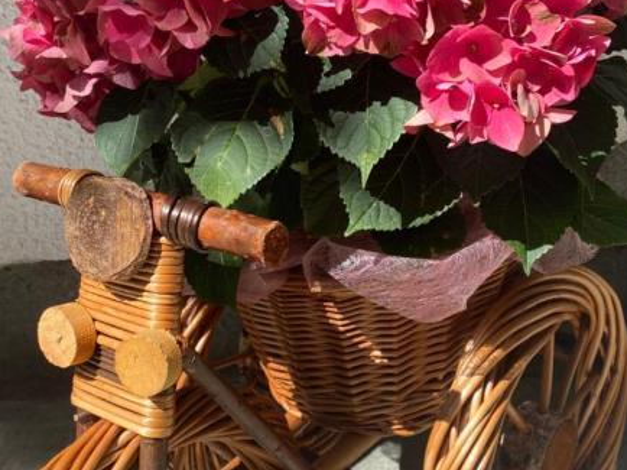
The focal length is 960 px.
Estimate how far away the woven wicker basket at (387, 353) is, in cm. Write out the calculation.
Edges: (238, 305), (498, 298)
Physical size ~ 28.0 cm
Size in the image = sqrt((498 - 238)**2 + (305 - 298)**2) = 260 px
Depth = focal length * physical size / size in the image = 960 * 28.0 / 260 = 103.4 cm
